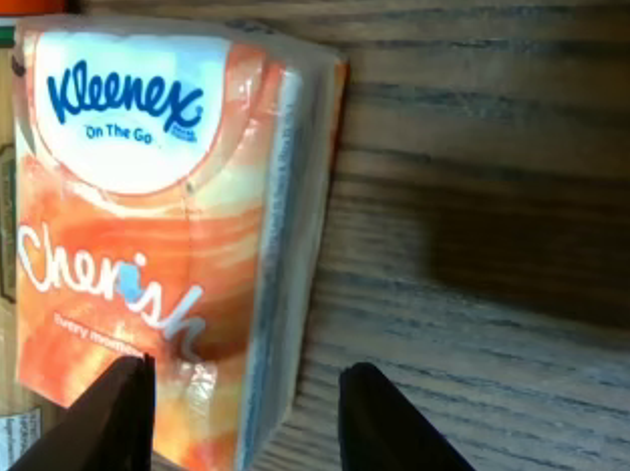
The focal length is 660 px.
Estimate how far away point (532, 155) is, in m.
0.100
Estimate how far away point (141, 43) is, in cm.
9.5
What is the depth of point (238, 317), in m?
0.101
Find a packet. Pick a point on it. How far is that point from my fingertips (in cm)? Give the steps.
Where the fingertips would meet: pixel (246, 394), depth ≈ 9.5 cm
Packet: pixel (180, 113), depth ≈ 9.3 cm
Ahead = object depth − fingertip depth = 9.3 − 9.5 = -0.2 cm
Right of the fingertips ≈ -0.9 cm
Down from the fingertips ≈ -4.1 cm
Total distance = √(ahead² + right² + down²) = √((-0.2)² + (-0.9)² + (-4.1)²) = 4.2 cm
